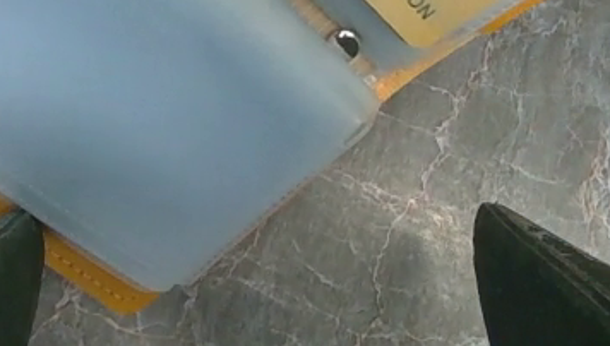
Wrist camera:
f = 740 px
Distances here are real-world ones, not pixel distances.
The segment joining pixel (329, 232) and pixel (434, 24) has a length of 72mm.
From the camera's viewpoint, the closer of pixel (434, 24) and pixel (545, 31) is pixel (434, 24).
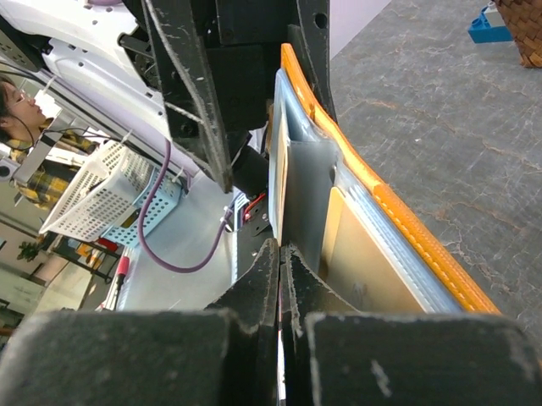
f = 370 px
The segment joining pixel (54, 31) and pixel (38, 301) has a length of 5587mm.
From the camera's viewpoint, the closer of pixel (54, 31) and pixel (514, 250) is pixel (514, 250).
